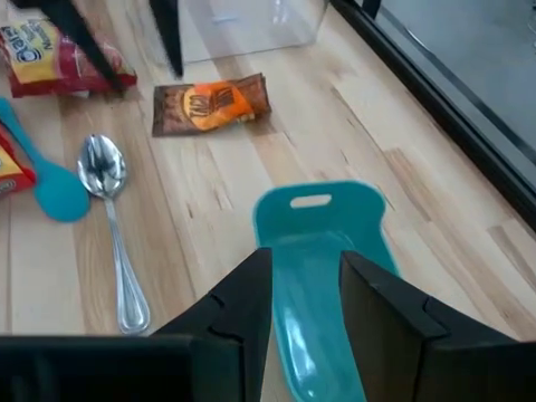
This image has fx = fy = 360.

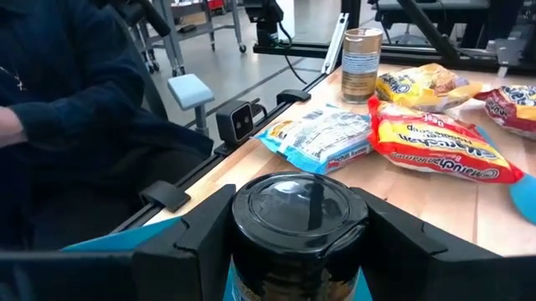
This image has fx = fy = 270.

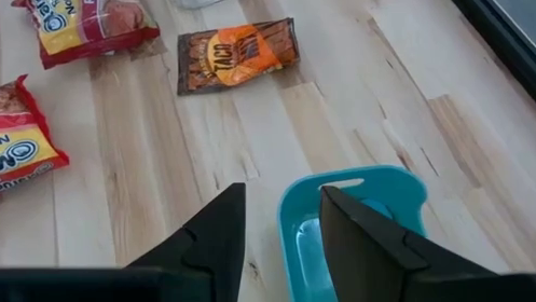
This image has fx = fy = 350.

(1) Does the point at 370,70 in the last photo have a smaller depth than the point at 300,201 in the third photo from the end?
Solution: no
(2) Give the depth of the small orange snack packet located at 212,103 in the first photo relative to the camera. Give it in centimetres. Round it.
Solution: 39 centimeters
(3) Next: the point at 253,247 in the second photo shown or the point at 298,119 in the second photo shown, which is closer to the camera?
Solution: the point at 253,247 in the second photo shown
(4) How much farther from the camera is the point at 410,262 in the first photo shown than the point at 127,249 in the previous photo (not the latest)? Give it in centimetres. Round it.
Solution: 13 centimeters
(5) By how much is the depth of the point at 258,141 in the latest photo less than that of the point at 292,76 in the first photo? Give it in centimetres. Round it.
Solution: 13 centimeters
